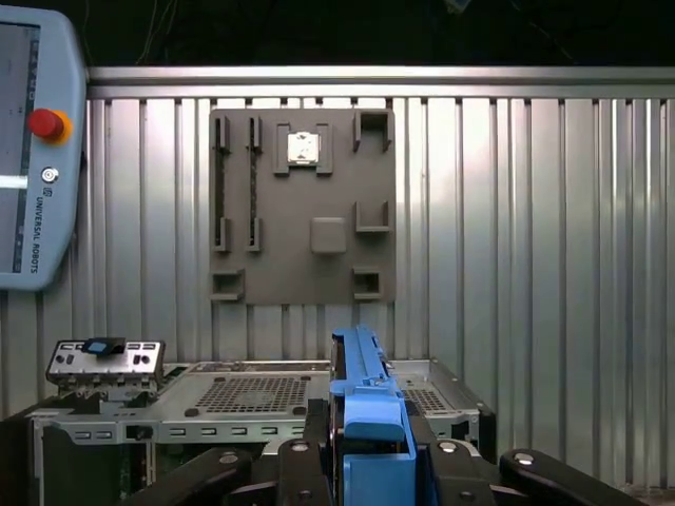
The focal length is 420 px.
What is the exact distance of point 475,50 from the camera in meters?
1.278

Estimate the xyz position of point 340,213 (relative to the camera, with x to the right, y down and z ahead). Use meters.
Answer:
(0.003, -0.050, 0.459)

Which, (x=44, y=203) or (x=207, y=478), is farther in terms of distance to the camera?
(x=44, y=203)

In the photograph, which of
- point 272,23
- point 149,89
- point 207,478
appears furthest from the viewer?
point 272,23

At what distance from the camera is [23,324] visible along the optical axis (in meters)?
0.463

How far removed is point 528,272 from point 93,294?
1.613 ft

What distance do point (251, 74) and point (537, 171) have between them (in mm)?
340

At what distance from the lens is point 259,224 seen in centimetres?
45.6

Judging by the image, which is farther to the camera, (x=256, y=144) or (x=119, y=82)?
(x=119, y=82)

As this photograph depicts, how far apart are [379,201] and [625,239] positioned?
0.287 meters

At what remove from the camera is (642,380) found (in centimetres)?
47.3

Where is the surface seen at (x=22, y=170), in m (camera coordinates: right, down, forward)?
(-0.328, -0.092, 0.429)

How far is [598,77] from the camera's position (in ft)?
1.536

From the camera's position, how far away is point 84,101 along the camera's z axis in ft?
1.428

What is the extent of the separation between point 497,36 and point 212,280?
127.1 centimetres

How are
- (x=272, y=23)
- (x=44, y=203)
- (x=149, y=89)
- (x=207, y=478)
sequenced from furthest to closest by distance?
(x=272, y=23) → (x=149, y=89) → (x=44, y=203) → (x=207, y=478)

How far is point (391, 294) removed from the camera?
465 mm

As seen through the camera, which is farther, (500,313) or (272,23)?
(272,23)

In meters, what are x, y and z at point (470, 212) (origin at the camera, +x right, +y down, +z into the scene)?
(0.150, -0.052, 0.469)

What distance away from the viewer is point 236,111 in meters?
0.457

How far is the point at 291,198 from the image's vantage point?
45.7 centimetres

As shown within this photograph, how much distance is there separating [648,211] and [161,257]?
0.556 m

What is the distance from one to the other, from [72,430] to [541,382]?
18.04 inches
